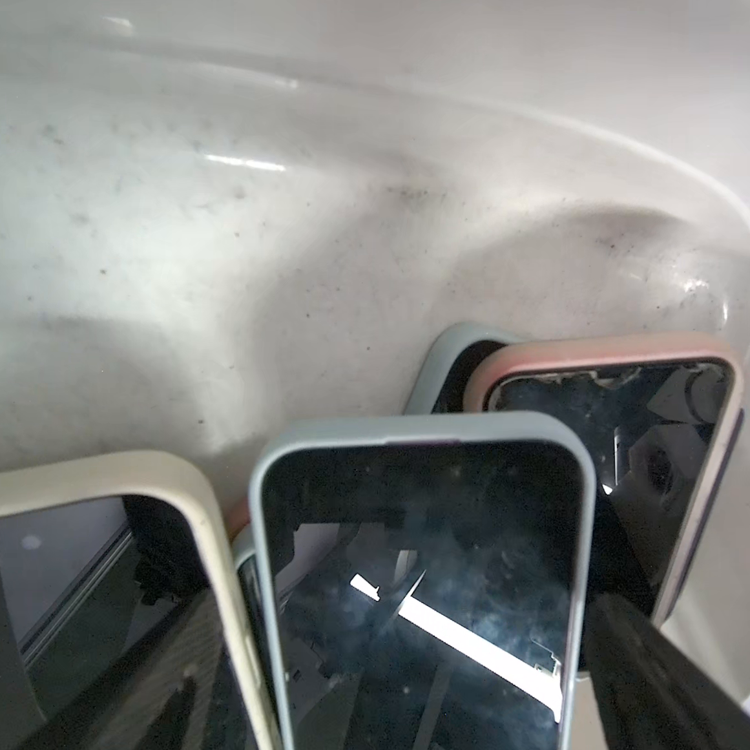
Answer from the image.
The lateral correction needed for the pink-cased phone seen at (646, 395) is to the right.
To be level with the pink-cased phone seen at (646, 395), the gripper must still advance 4.3 centimeters.
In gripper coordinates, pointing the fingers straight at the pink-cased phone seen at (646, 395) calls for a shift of 6.6 centimeters right and 2.8 centimeters up.
